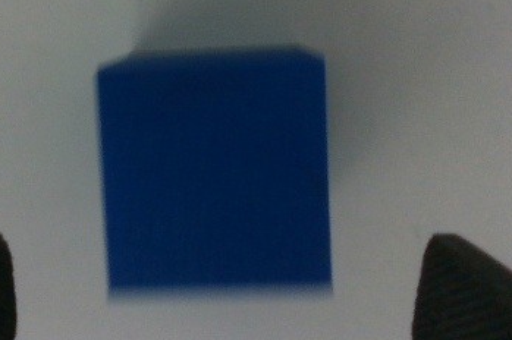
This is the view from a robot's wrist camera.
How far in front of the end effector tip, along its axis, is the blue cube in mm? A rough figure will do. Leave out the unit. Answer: 30
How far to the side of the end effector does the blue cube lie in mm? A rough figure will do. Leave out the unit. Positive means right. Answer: 1
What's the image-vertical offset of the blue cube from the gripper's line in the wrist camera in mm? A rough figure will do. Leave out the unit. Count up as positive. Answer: 20
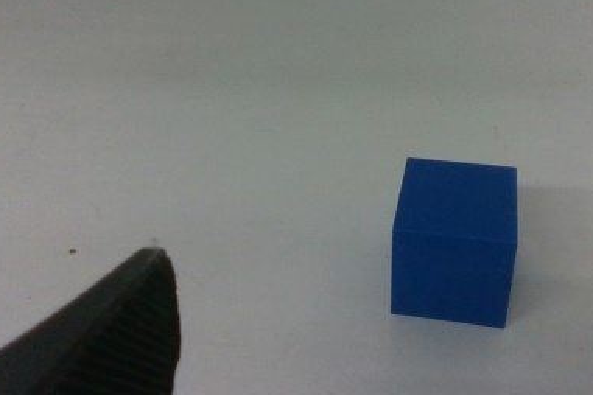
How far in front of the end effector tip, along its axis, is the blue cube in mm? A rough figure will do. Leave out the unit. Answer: 158
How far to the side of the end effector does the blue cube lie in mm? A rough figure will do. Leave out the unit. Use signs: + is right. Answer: 34
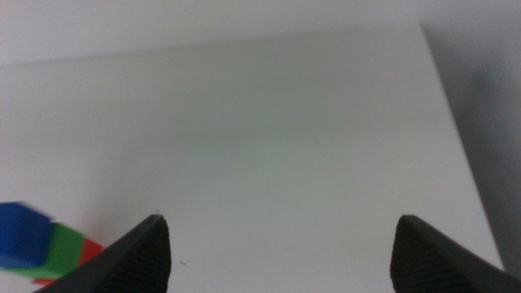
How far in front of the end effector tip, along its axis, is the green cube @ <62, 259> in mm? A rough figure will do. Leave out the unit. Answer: 217
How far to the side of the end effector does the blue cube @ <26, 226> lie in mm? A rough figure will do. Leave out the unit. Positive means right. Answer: -228
